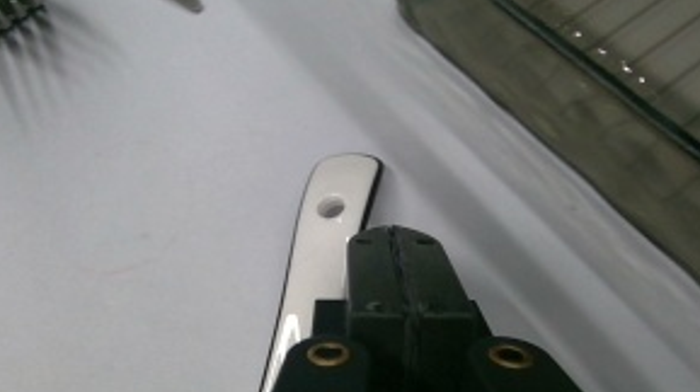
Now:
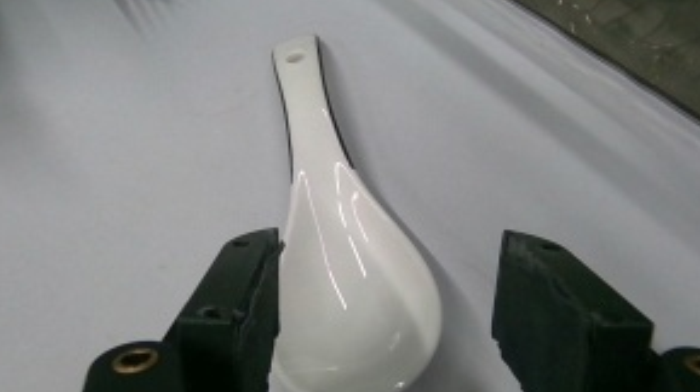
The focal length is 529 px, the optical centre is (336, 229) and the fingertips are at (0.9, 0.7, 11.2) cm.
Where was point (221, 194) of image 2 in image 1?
out of view
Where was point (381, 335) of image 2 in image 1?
out of view
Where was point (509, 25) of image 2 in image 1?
[527, 169]
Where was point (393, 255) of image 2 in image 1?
out of view
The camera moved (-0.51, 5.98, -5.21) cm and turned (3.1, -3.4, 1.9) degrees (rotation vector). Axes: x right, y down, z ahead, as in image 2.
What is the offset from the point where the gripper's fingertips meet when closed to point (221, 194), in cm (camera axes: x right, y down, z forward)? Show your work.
Same point in image 1: out of view, so can't triangulate
Estimated depth ≈ 16.9 cm
Right of the camera = (x − centre x) × depth / focal length = (221 − 336) × 16.9 / 529 = -3.7 cm
Down from the camera = (y − centre y) × depth / focal length = (194 − 229) × 16.9 / 529 = -1.1 cm
From the fingertips = (right, down, depth) − fingertips = (-3.7, -1.1, 16.9) − (0.9, 0.7, 11.2) = (-4.6, -1.8, 5.7) cm
Would the fingertips close on that exact spot? no
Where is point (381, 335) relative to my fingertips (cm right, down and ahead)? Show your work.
Same point in image 1: out of view, so can't triangulate
Estimated depth ≈ 11.0 cm
Right of the camera = (x − centre x) × depth / focal length = (381 − 336) × 11.0 / 529 = 0.9 cm
Down from the camera = (y − centre y) × depth / focal length = (335 − 229) × 11.0 / 529 = 2.2 cm
From the fingertips = (right, down, depth) − fingertips = (0.9, 2.2, 11.0) − (0.9, 0.7, 11.2) = (0.0, 1.5, -0.2) cm
Would the fingertips close on that exact spot? maybe
